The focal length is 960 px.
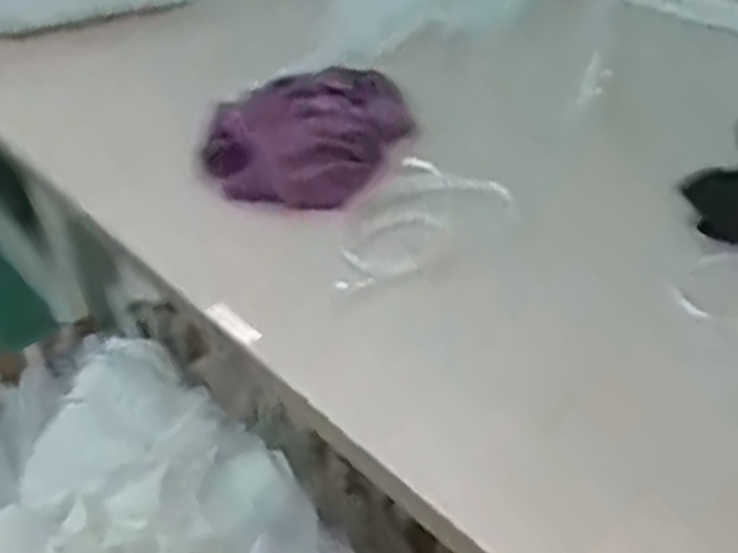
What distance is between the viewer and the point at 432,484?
59.6 cm

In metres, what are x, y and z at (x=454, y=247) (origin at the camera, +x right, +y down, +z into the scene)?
(0.056, -0.019, 0.624)

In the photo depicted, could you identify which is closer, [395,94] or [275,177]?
[275,177]

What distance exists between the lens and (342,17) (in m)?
1.013

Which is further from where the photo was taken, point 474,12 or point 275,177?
point 474,12

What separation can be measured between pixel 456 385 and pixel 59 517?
325 millimetres

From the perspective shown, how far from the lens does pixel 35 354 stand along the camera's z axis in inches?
37.52

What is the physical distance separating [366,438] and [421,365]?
5.7 centimetres

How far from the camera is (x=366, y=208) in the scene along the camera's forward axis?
658mm

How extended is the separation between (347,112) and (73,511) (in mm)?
368

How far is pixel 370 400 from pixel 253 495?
5.52 inches

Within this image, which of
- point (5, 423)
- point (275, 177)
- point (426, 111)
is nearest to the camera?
point (275, 177)

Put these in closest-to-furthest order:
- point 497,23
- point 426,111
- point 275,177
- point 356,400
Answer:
point 356,400
point 275,177
point 426,111
point 497,23

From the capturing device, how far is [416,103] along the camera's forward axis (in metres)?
0.769

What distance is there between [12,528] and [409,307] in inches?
14.02

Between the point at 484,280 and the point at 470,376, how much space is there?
0.210 feet

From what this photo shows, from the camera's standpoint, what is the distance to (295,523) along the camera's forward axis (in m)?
0.616

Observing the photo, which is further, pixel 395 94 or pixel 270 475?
pixel 395 94

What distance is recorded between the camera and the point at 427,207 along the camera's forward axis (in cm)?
66.3

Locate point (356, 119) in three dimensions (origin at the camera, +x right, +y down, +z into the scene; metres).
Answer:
(-0.010, -0.125, 0.763)

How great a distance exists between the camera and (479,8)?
1090mm

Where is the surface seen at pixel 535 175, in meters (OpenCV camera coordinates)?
(0.116, -0.070, 0.667)

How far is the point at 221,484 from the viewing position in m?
0.664
